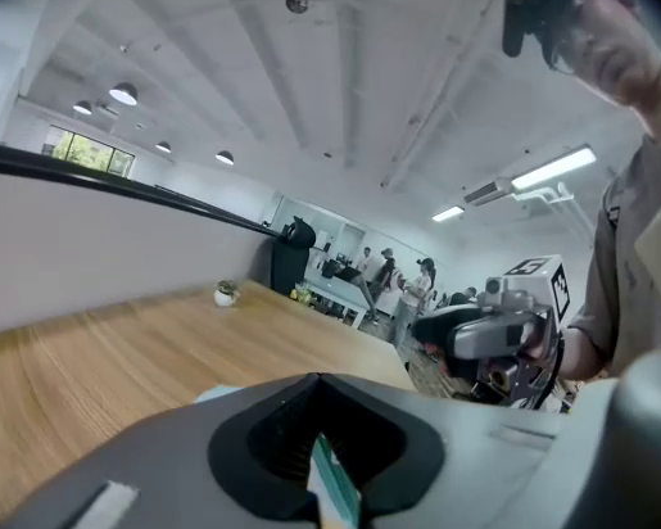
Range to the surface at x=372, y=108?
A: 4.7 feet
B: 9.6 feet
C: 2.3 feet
B: 9.6 feet
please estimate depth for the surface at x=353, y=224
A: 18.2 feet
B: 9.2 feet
A: 18.2 feet
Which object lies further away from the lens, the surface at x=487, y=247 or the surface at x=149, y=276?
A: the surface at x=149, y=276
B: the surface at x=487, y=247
B: the surface at x=487, y=247
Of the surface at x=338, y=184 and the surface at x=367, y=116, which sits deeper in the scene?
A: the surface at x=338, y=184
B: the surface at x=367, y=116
A: the surface at x=338, y=184
